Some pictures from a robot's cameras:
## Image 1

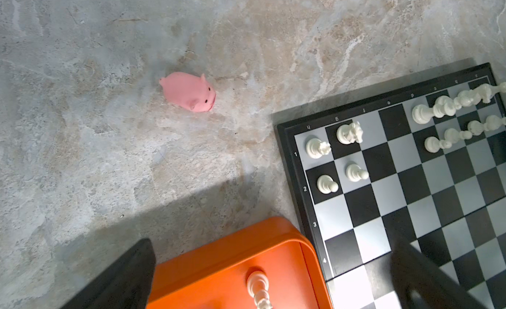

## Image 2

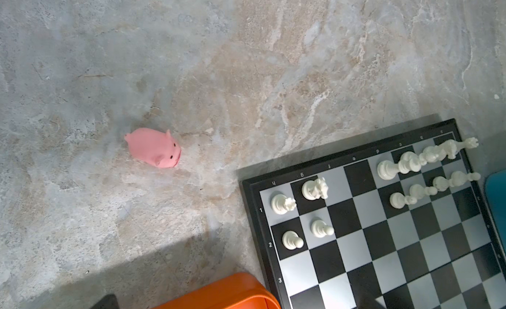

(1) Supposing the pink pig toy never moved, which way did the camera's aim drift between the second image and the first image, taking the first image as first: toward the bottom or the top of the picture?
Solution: the top
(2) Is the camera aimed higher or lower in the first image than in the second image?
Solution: lower
